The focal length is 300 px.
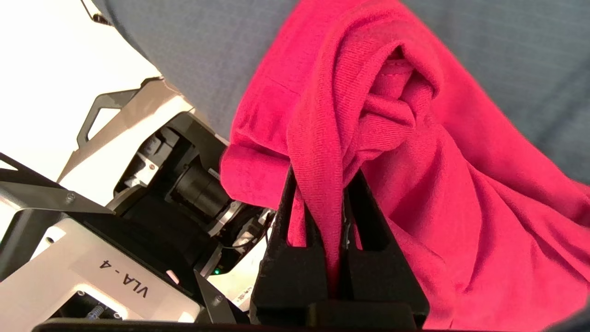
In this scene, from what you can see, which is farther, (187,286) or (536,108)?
(187,286)

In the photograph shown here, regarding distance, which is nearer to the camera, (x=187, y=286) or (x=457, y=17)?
(x=457, y=17)

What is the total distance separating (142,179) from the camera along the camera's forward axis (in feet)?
2.31

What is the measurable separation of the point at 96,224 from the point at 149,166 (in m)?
0.34

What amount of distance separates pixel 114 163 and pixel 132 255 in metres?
0.37

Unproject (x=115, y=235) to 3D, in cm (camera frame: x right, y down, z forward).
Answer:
(-22.7, 8.9, 36.8)

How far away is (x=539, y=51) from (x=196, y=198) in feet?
2.24

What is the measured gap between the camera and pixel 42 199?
0.34 m

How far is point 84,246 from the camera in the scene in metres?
0.33

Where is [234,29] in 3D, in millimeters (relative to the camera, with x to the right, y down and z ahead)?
(-38, -85, 184)

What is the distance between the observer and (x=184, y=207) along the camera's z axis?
731mm

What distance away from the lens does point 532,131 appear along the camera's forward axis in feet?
0.57

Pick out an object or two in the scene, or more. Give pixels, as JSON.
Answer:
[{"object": "garment", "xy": [322, 152]}]

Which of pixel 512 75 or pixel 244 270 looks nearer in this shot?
pixel 512 75

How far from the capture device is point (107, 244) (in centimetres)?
35.3

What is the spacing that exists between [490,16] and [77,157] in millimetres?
797

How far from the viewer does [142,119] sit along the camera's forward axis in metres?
0.60

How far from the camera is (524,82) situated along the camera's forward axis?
16.8 centimetres
